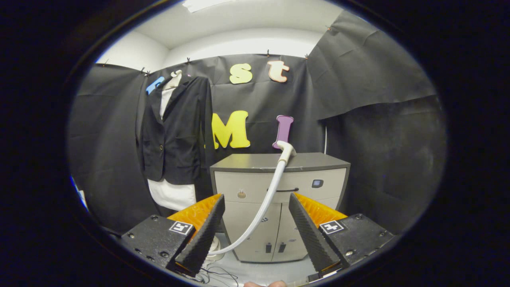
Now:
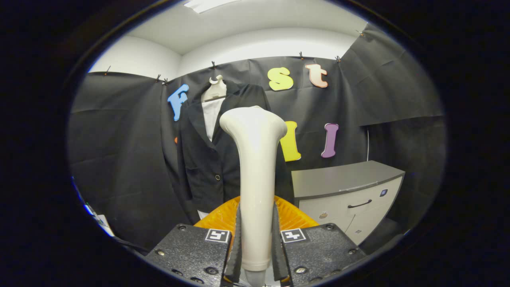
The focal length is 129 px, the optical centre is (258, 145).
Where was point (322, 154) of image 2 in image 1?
[274, 144]
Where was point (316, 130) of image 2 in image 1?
[268, 120]
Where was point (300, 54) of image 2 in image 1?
[267, 52]
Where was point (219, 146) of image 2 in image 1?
[165, 122]
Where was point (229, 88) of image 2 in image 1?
[182, 79]
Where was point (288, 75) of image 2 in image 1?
[249, 70]
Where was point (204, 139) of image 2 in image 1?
[157, 117]
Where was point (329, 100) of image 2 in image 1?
[287, 94]
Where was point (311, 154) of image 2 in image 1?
[262, 144]
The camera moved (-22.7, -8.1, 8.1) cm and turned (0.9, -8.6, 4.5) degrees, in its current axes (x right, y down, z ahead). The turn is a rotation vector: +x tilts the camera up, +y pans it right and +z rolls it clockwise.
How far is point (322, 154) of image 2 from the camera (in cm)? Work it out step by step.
Match in image 1: (274, 144)
Lens distortion: too large to triangulate
Estimated depth ≈ 87.1 cm
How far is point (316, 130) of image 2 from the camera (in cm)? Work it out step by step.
Match in image 1: (268, 120)
Lens distortion: too large to triangulate
Estimated depth ≈ 85.7 cm
